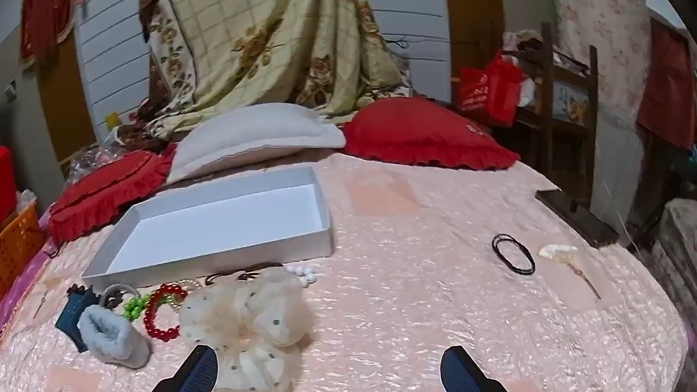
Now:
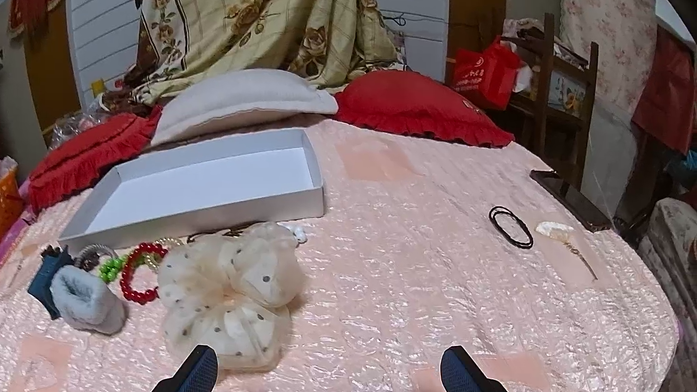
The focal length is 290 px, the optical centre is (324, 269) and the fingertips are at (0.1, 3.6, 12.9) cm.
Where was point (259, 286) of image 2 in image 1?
[270, 328]
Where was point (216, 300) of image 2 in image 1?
[232, 340]
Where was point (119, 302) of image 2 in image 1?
[143, 340]
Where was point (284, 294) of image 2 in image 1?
[293, 334]
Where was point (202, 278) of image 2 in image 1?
[219, 320]
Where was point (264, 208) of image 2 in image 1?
[276, 251]
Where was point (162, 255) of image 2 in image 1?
[183, 296]
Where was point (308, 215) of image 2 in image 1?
[317, 255]
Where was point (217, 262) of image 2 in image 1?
[233, 305]
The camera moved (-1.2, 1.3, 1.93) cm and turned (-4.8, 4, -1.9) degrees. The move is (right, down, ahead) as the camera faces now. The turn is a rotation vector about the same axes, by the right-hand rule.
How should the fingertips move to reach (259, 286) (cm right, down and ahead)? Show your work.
In image 1: (270, 328)
Lens distortion: too large to triangulate
Depth by eye ≈ 17.7 cm
Right of the camera = (x - centre x) · depth / focal length = (259 - 324) · 17.7 / 290 = -4.0 cm
Down from the camera = (y - centre y) · depth / focal length = (286 - 269) · 17.7 / 290 = 1.0 cm
Offset = (right, down, depth) - fingertips = (-4.0, 1.0, 17.7) - (0.1, 3.6, 12.9) = (-4.1, -2.6, 4.8) cm
Between the fingers? no
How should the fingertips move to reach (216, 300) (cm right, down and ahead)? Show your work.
In image 1: (232, 340)
Lens distortion: too large to triangulate
Depth by eye ≈ 18.4 cm
Right of the camera ≈ -7.2 cm
Down from the camera ≈ 2.0 cm
Offset = (right, down, depth) - fingertips = (-7.2, 2.0, 18.4) - (0.1, 3.6, 12.9) = (-7.3, -1.6, 5.5) cm
Between the fingers? no
